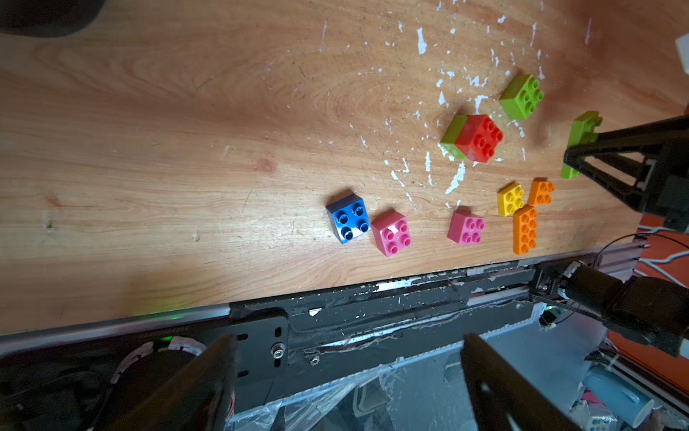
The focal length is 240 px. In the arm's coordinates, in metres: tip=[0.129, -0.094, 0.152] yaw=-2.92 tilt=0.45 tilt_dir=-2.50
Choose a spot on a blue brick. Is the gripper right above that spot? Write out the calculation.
Blue brick: at (348, 214)
Where the gripper would land: (285, 225)
Offset right in the picture ~ 0.053 m
Offset up in the picture ~ 0.009 m
Picture right, in the arm's axes = (cos(yaw), sin(yaw)) = (cos(-2.92), sin(-2.92)) = (-0.976, -0.220)
Picture up, in the arm's axes = (-sin(yaw), cos(yaw)) = (0.220, -0.976)
Move = offset right * picture right + offset up * picture up = 0.053 * (-0.976, -0.220) + 0.009 * (0.220, -0.976) = (-0.050, -0.020) m
New position = tip + move = (0.129, -0.094) + (-0.050, -0.020) = (0.079, -0.114) m
Length of the move = sqrt((-0.050)**2 + (-0.020)**2) = 0.054 m
Lined up (within 0.02 m)? 0.054 >= 0.02, so no
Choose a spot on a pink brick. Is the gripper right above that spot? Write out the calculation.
Pink brick: at (391, 228)
Where the gripper would land: (285, 225)
Offset right in the picture ~ 0.099 m
Offset up in the picture ~ -0.010 m
Picture right, in the arm's axes = (cos(yaw), sin(yaw)) = (cos(-2.92), sin(-2.92)) = (-0.976, -0.220)
Picture up, in the arm's axes = (-sin(yaw), cos(yaw)) = (0.220, -0.976)
Move = offset right * picture right + offset up * picture up = 0.099 * (-0.976, -0.220) + (-0.010) * (0.220, -0.976) = (-0.099, -0.012) m
New position = tip + move = (0.129, -0.094) + (-0.099, -0.012) = (0.030, -0.106) m
Length of the move = sqrt((-0.099)**2 + (-0.012)**2) = 0.100 m
Lined up (within 0.02 m)? 0.100 >= 0.02, so no
